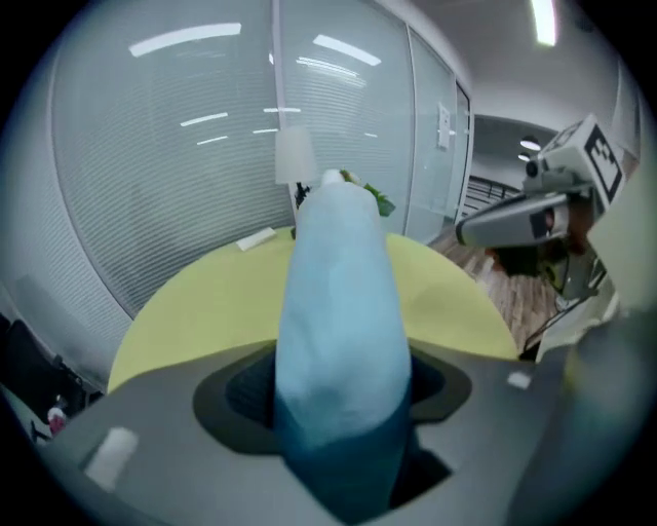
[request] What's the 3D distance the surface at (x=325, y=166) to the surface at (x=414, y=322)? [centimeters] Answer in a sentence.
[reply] I get 82.9 cm.
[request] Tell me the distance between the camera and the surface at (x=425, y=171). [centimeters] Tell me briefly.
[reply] About 128.2 cm from the camera.
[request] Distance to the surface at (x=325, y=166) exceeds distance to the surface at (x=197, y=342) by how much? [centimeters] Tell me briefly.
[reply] Close to 52.6 cm.
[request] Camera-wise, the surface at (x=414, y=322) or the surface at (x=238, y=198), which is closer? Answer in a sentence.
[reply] The surface at (x=414, y=322) is nearer the lens.
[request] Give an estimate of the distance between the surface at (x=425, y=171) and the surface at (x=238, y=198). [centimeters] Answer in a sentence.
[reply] That's roughly 164.6 cm.
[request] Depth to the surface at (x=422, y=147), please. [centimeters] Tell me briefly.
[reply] Around 111.2 cm.
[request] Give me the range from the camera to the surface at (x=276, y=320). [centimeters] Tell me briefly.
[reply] Depth: 28.7 cm.
